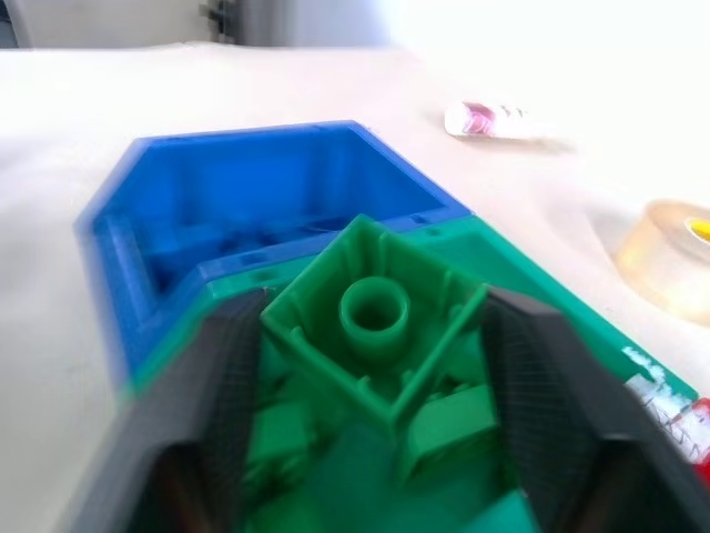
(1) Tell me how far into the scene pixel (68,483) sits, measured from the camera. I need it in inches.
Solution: 7.5
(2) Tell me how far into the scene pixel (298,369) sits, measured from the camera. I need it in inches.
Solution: 3.6
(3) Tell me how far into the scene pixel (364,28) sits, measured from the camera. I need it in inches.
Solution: 35.0
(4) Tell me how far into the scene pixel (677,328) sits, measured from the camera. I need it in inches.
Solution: 12.4
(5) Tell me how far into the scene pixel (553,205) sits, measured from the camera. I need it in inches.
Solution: 17.0
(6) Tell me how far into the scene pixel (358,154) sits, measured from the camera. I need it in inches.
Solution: 11.7
